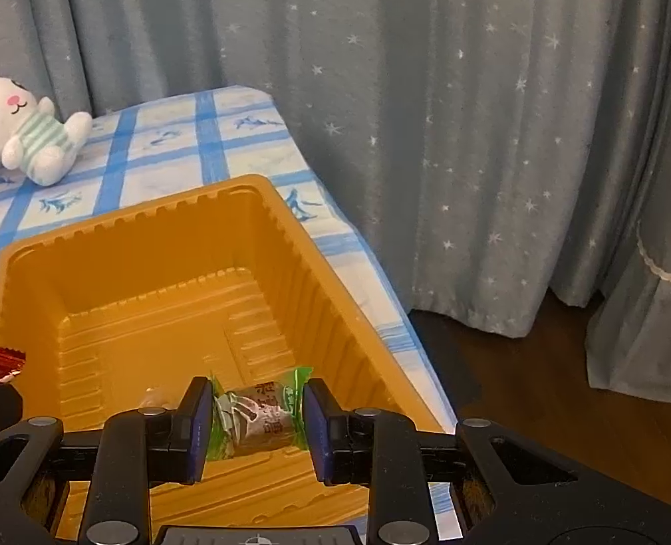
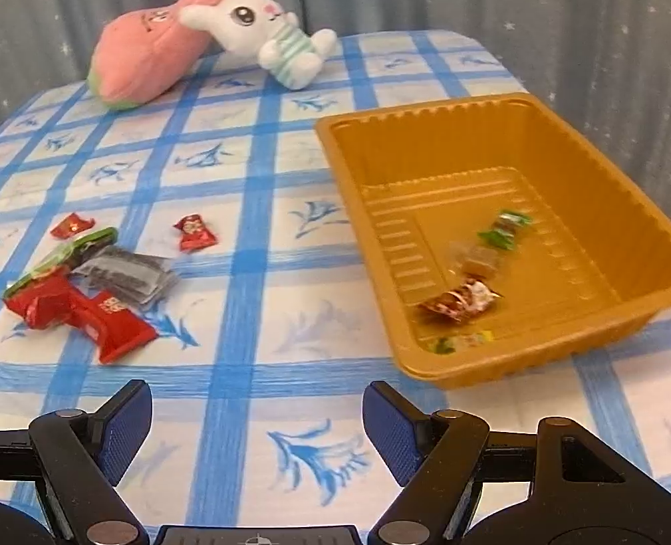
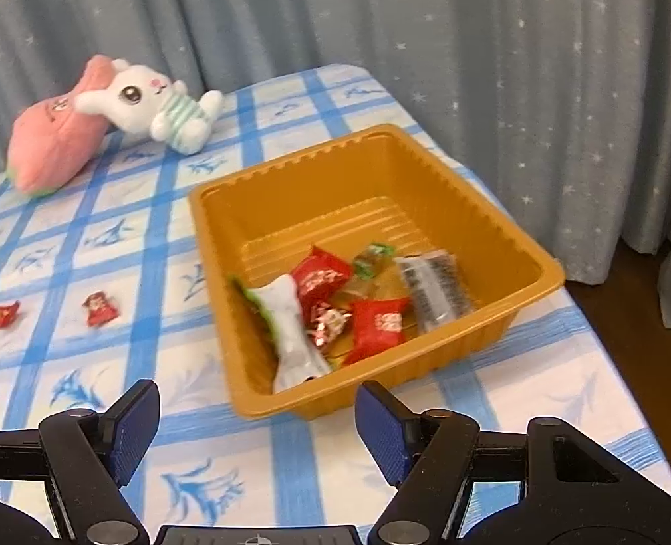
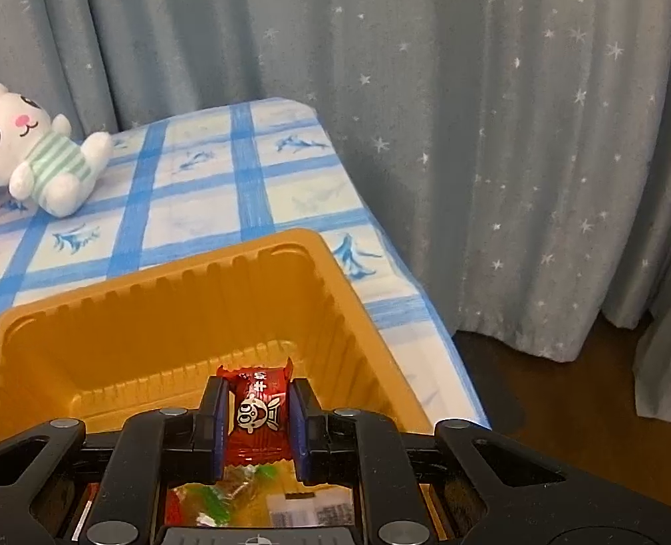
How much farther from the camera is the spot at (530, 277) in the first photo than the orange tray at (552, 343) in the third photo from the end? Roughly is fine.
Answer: 37 inches
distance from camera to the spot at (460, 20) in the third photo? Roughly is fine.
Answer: 34 inches
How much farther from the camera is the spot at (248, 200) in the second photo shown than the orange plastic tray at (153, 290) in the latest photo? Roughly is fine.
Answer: 6 inches
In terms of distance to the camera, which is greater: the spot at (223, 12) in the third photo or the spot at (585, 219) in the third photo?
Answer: the spot at (585, 219) in the third photo
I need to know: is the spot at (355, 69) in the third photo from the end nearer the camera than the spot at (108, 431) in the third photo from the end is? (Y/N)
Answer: N
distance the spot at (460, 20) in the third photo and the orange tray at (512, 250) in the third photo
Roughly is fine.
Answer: 29 inches
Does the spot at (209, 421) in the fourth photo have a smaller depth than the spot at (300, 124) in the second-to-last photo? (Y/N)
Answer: Y
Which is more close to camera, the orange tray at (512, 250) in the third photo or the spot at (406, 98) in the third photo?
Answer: the orange tray at (512, 250) in the third photo
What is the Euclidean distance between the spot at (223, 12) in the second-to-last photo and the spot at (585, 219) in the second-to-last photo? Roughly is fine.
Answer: 39 inches
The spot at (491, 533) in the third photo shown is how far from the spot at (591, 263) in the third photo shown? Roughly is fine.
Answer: 55 inches
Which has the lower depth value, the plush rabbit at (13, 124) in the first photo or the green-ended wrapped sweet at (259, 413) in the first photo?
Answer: the green-ended wrapped sweet
